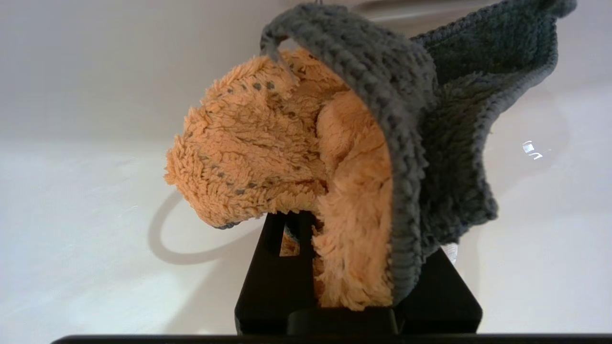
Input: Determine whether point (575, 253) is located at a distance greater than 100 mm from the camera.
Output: Yes.
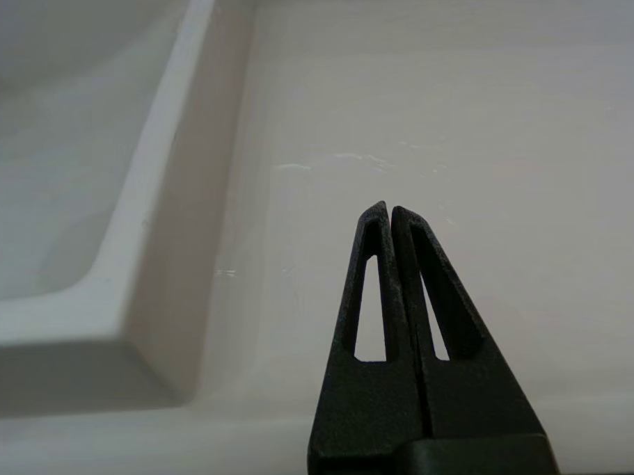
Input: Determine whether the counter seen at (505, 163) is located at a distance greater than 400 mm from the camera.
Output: No.
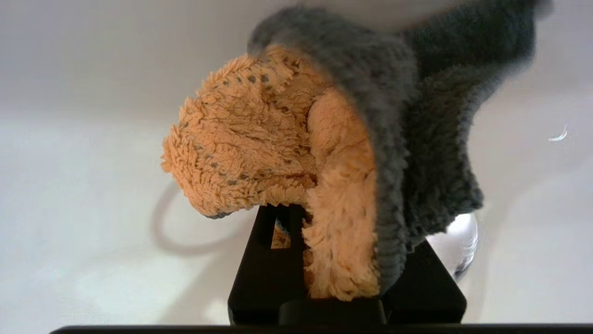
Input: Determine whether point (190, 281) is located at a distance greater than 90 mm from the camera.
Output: Yes.
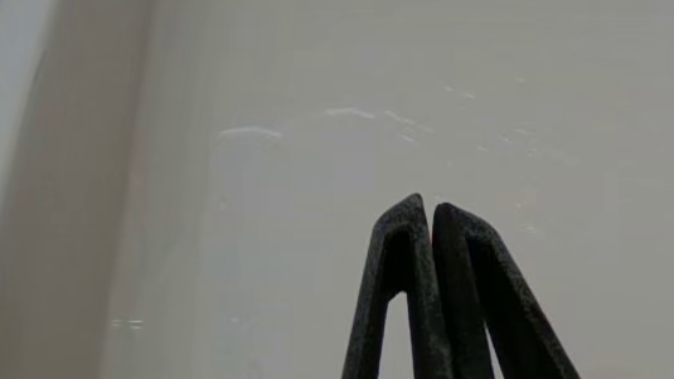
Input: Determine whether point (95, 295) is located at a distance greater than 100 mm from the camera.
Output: Yes.
